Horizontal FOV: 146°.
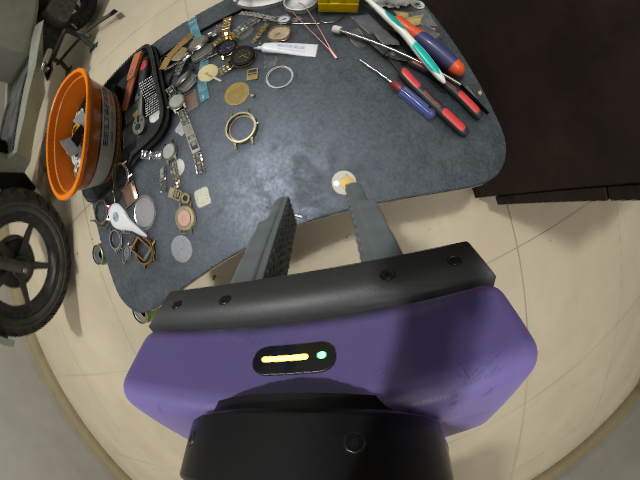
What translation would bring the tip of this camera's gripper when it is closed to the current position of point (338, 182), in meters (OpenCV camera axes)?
(0.019, -0.034, 0.073)

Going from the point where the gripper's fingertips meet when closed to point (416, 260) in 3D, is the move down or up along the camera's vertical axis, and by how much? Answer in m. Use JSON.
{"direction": "down", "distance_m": 0.032}

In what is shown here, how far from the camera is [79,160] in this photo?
239mm

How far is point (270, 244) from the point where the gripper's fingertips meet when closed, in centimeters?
7.2

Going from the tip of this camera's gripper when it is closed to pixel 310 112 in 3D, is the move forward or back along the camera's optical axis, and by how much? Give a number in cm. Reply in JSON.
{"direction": "forward", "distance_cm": 7.1}

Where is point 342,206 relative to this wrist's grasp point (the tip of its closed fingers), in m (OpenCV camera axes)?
(0.024, -0.009, 0.079)

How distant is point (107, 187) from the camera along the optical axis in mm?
285

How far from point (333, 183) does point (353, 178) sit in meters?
0.022

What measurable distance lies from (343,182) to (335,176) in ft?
0.035

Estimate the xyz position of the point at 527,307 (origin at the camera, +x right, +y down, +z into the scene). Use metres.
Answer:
(0.577, 0.188, 0.512)

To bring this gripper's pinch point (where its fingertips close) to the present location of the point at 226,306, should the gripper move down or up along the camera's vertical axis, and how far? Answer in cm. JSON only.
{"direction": "down", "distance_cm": 4.7}

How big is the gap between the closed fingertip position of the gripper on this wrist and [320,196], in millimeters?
82

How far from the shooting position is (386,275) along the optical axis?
68 millimetres

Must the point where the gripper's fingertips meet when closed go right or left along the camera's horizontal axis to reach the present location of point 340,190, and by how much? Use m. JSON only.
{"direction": "right", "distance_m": 0.021}

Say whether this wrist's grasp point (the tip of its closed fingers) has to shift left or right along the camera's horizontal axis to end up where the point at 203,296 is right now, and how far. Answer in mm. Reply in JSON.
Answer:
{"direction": "left", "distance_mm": 40}

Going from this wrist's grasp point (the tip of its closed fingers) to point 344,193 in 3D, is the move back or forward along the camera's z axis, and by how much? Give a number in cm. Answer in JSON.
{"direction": "forward", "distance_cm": 7.5}

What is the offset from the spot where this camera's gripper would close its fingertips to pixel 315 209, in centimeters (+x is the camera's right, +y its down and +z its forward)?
(-0.5, -0.6, 8.1)

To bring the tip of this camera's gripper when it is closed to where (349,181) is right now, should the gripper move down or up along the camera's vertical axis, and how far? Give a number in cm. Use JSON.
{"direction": "up", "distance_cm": 3.5}

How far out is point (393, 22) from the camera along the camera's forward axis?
0.670 feet

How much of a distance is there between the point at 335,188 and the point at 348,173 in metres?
0.021
